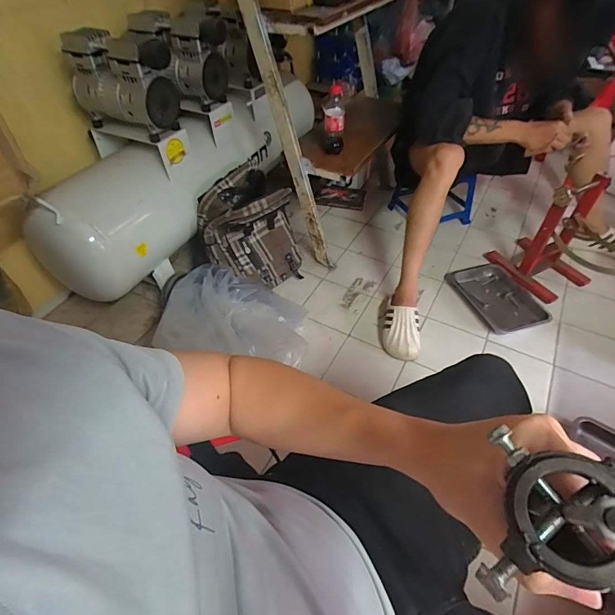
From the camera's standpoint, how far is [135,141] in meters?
0.992

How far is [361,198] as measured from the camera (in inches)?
64.47

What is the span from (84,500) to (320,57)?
6.957 ft

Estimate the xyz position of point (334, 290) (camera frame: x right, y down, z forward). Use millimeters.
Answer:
(93, -60, 1335)

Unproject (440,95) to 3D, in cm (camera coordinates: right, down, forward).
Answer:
(35.1, -56.1, 100.9)

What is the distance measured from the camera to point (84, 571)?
0.552 feet

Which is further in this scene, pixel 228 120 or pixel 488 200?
pixel 488 200

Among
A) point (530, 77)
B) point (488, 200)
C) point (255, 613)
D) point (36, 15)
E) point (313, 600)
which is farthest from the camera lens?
point (488, 200)

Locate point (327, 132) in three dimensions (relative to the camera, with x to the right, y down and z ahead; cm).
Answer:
(6.0, -52.6, 114.4)

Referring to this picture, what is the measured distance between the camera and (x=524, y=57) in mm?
1007

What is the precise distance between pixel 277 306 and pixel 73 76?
74.6 centimetres

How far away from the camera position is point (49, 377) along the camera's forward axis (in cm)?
21.4

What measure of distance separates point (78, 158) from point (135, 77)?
364 mm

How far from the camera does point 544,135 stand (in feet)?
3.150

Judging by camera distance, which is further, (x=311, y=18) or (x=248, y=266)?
(x=248, y=266)

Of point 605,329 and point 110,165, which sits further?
point 605,329

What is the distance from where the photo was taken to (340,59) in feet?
6.185

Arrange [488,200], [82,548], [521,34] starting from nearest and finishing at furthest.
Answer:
[82,548] < [521,34] < [488,200]

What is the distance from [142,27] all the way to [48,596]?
1153 millimetres

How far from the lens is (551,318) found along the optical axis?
1190mm

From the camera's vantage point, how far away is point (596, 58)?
0.863m

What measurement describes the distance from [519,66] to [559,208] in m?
0.409

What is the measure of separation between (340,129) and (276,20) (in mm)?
328
